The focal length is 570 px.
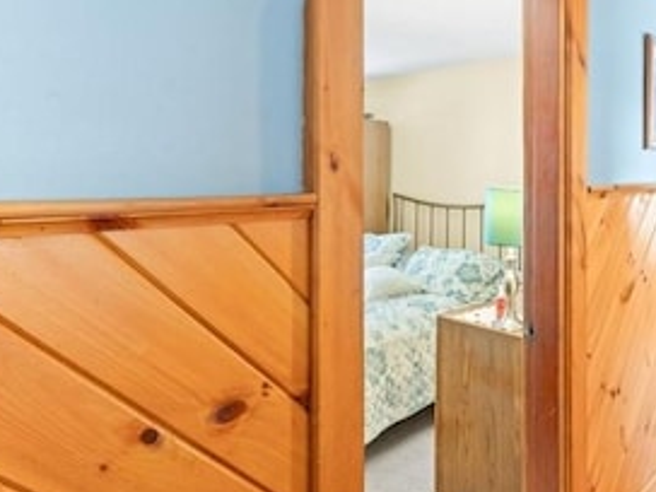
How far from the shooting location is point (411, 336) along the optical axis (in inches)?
123

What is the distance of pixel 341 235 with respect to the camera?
3.72ft

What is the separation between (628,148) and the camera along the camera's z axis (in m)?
2.04

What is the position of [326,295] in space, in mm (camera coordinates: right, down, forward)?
(15, 87, 1122)

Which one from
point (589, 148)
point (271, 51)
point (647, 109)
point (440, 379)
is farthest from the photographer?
point (440, 379)

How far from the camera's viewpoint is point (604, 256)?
1.89 metres

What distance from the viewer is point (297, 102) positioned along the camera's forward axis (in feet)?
3.59

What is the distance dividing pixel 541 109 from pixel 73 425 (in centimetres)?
150

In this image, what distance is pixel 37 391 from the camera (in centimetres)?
89

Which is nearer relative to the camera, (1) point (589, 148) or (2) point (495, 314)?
(1) point (589, 148)

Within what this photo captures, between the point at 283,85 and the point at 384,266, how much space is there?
338 centimetres

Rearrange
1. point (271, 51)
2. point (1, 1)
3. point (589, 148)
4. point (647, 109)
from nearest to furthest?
1. point (1, 1)
2. point (271, 51)
3. point (589, 148)
4. point (647, 109)

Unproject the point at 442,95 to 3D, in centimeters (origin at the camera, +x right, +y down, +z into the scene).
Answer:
(100, -130, 463)

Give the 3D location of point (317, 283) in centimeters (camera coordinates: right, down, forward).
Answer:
(0, 6, 111)

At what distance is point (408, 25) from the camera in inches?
130

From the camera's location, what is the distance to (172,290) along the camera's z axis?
970 mm

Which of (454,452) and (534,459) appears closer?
(534,459)

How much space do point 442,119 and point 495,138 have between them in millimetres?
575

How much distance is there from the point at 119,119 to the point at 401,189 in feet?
14.2

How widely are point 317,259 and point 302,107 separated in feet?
0.95

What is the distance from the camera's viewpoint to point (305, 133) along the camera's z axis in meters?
1.11

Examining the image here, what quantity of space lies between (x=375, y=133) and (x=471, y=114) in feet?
2.91
